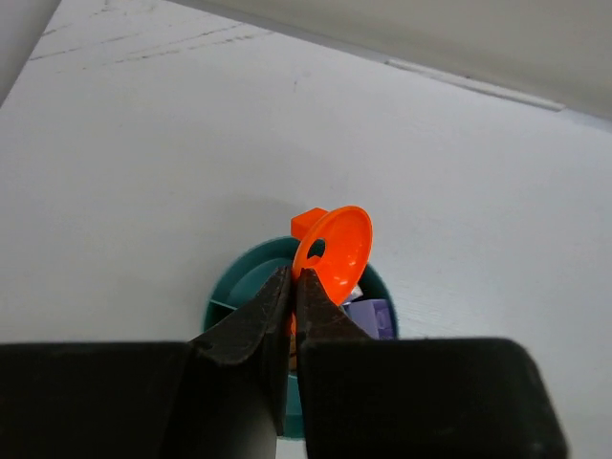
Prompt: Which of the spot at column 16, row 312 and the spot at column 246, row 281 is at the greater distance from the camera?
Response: the spot at column 16, row 312

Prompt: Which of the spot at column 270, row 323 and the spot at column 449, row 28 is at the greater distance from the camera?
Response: the spot at column 449, row 28

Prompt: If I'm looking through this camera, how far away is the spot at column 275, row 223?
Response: roughly 39.6 centimeters

